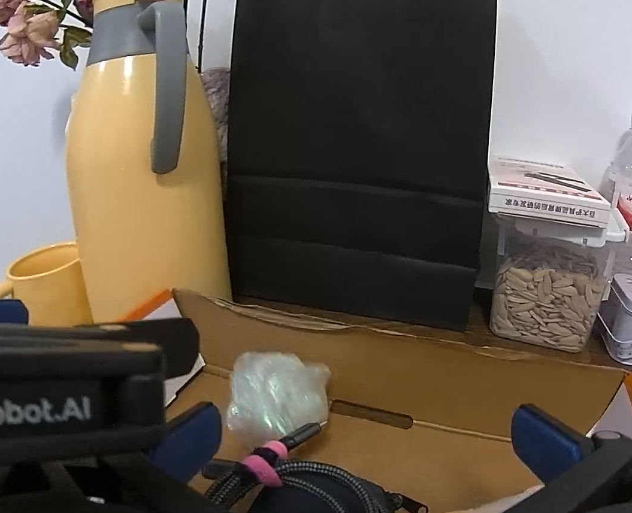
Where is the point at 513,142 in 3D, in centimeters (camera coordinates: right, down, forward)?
(20.9, -12.8, 43.9)

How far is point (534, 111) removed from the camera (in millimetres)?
417

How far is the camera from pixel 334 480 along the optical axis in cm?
19.7

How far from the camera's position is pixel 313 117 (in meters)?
0.401

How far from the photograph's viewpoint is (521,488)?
0.724 ft

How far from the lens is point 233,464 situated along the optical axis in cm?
20.6

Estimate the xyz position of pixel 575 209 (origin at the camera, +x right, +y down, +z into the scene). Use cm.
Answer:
(19.4, -4.0, 29.4)

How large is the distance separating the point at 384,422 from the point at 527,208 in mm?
189

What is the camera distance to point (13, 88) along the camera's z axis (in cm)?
68.7

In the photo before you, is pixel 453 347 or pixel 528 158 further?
pixel 528 158

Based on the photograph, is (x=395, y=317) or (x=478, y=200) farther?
(x=395, y=317)

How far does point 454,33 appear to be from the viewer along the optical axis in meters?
0.320

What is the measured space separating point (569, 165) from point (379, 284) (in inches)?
9.80

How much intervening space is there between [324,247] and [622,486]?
37.4 cm

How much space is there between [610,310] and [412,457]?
252 millimetres

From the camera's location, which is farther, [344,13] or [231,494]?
[344,13]

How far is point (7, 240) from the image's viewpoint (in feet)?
2.768

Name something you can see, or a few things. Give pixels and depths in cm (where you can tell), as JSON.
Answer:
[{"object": "pink tie", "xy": [268, 471]}, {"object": "dark zip pouch", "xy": [324, 497], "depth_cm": 19.0}, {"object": "clear plastic packet", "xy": [274, 394]}]
